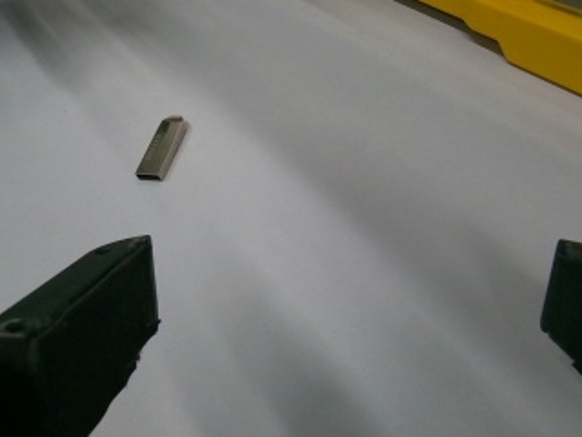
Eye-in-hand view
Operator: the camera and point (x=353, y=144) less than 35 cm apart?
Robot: Yes.
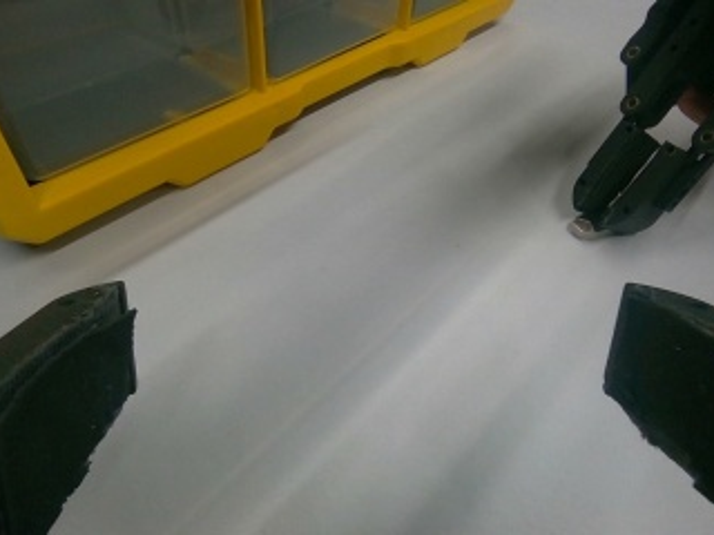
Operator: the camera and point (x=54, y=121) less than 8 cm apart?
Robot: No.
